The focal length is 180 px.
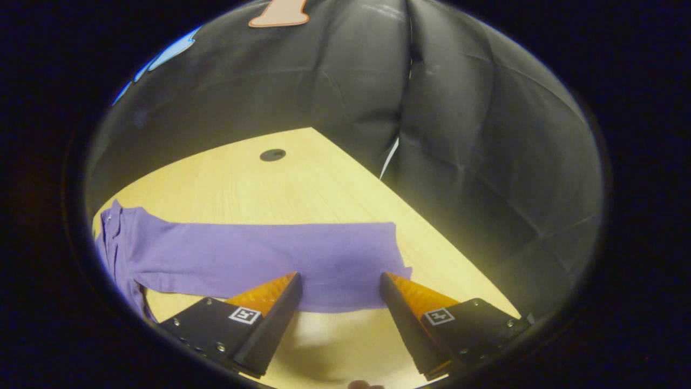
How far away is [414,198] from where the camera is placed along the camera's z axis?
57.5cm

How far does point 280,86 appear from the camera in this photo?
33.3 cm

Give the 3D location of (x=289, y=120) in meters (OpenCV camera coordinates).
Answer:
(-0.163, -0.252, 0.428)

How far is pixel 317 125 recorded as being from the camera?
1.567ft

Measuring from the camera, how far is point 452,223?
49.1cm

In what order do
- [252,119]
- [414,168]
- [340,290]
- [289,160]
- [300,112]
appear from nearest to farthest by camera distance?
1. [340,290]
2. [289,160]
3. [252,119]
4. [300,112]
5. [414,168]

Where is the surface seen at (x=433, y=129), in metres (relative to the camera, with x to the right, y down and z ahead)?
(0.272, -0.245, 0.454)

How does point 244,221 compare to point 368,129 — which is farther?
point 368,129

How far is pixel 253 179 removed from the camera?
26.3 cm

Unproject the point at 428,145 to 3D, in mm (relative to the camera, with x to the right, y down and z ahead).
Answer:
(262, -194, 482)

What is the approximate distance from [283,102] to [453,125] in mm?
493

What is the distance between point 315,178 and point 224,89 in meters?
0.364

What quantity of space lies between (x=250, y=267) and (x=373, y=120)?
1.945ft

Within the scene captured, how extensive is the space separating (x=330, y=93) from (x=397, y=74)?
10.77 inches

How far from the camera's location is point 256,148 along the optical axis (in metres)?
0.354

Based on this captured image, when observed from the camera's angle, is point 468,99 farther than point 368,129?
No

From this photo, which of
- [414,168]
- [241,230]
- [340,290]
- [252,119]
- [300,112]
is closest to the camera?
[340,290]

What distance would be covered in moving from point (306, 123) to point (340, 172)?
284 millimetres

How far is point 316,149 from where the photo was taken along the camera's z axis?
355 mm

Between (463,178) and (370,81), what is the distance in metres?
0.456

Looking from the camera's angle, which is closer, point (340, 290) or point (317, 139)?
point (340, 290)

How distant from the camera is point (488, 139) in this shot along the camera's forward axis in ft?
1.124

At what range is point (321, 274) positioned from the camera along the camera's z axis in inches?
5.72
